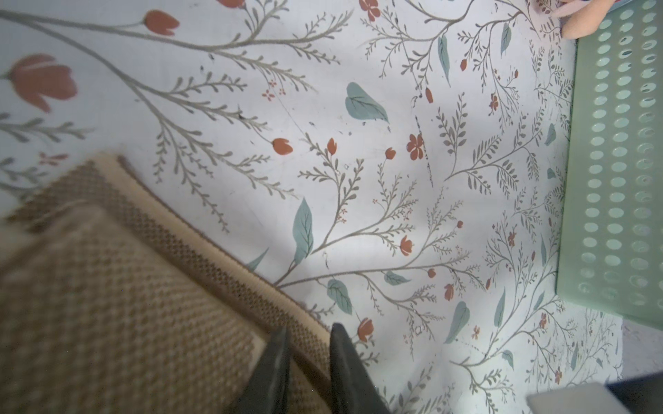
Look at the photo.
the spot at x=518, y=40 depth estimate:
8.2 in
the spot at x=565, y=237 vs the spot at x=244, y=92 nearer camera:
the spot at x=244, y=92
the spot at x=303, y=323 to the spot at x=518, y=40 dist:
11.3 in
the spot at x=240, y=109 distance to camera:
3.9 in
the spot at x=269, y=196 depth:
4.1 in
the spot at x=388, y=70 camera range:
5.4 in
the spot at x=303, y=323 range from camera:
4.0 in
